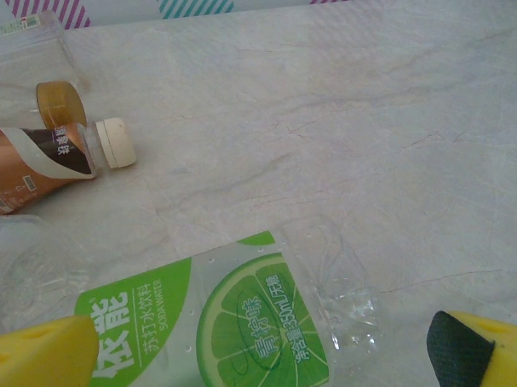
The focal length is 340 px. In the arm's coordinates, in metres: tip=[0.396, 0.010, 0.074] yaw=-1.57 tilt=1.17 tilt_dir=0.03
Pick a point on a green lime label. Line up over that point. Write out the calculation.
Green lime label: pixel (244, 332)
Where the gripper would land: (264, 339)
Error right in the picture ≈ -0.006 m
Error up in the picture ≈ 0.002 m
Picture right, in the arm's axes = (cos(yaw), sin(yaw)) = (cos(-1.57), sin(-1.57)) = (0.001, -1.000)
Picture up, in the arm's axes = (-sin(yaw), cos(yaw)) = (1.000, 0.001)
Move = error right × picture right + error up × picture up = -0.006 × (0.001, -1.000) + 0.002 × (1.000, 0.001) = (0.002, 0.006) m
Goal = tip + move = (0.396, 0.010) + (0.002, 0.006) = (0.398, 0.016) m
Distance to move = √(0.002² + 0.006²) = 0.006 m
Lined up before moving (within 0.02 m)? 0.006 < 0.02, so yes
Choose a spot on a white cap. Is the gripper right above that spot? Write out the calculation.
White cap: pixel (117, 143)
Where the gripper would land: (264, 339)
Error right in the picture ≈ -0.094 m
Error up in the picture ≈ 0.133 m
Picture right, in the arm's axes = (cos(yaw), sin(yaw)) = (cos(-1.57), sin(-1.57)) = (0.001, -1.000)
Picture up, in the arm's axes = (-sin(yaw), cos(yaw)) = (1.000, 0.001)
Move = error right × picture right + error up × picture up = -0.094 × (0.001, -1.000) + 0.133 × (1.000, 0.001) = (0.133, 0.094) m
Goal = tip + move = (0.396, 0.010) + (0.133, 0.094) = (0.529, 0.104) m
Distance to move = √(0.133² + 0.094²) = 0.163 m
Lined up (within 0.02 m)? 0.163 ≥ 0.02, so no
